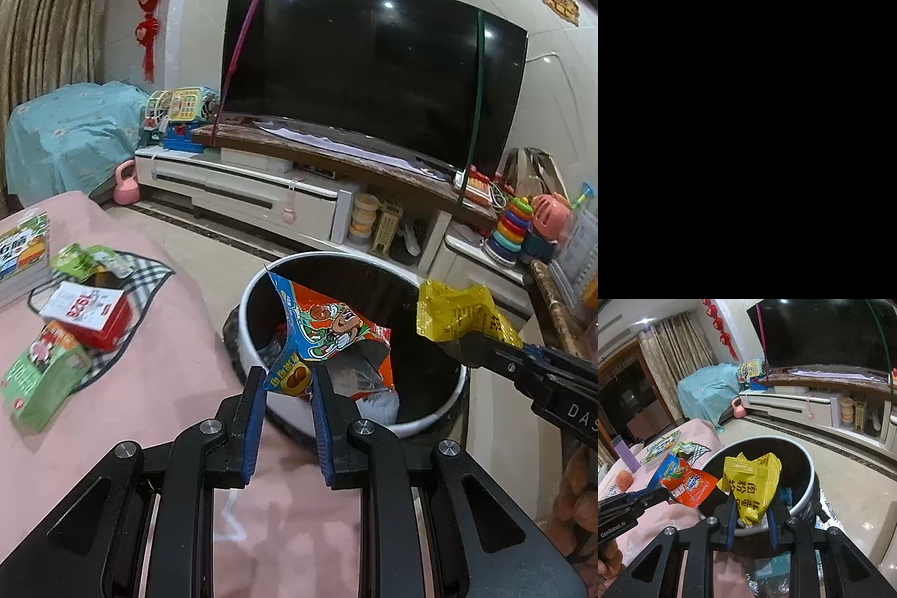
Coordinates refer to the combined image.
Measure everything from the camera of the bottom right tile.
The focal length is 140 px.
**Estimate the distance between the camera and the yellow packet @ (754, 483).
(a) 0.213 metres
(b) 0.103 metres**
(b)

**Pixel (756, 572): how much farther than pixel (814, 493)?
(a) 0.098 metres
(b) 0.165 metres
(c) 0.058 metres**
(a)

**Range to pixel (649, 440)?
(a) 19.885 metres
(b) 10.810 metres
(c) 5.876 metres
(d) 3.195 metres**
(d)

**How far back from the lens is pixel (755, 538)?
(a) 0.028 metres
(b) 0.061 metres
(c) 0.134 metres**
(c)

